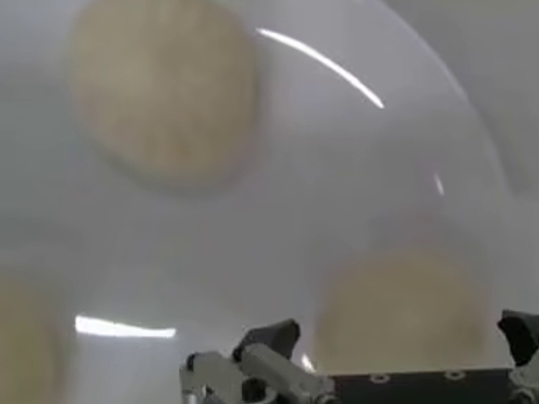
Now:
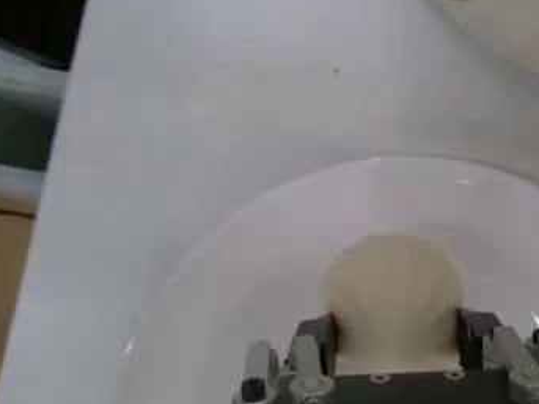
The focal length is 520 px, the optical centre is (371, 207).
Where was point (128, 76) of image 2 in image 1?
out of view
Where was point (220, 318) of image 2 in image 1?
out of view
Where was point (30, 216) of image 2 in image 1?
out of view
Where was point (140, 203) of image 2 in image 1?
out of view
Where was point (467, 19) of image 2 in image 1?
out of view
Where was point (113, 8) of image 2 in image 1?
out of view
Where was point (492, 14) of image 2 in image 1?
out of view
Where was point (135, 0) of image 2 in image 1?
out of view
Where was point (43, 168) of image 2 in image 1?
out of view
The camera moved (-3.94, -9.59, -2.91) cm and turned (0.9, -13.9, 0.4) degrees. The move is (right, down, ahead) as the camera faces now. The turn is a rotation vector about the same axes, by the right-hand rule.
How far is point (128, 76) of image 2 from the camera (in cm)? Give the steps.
Match in image 1: out of view, so can't triangulate
Depth ≈ 30.4 cm
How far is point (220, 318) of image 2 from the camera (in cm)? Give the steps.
Match in image 1: out of view, so can't triangulate
Depth ≈ 28.1 cm
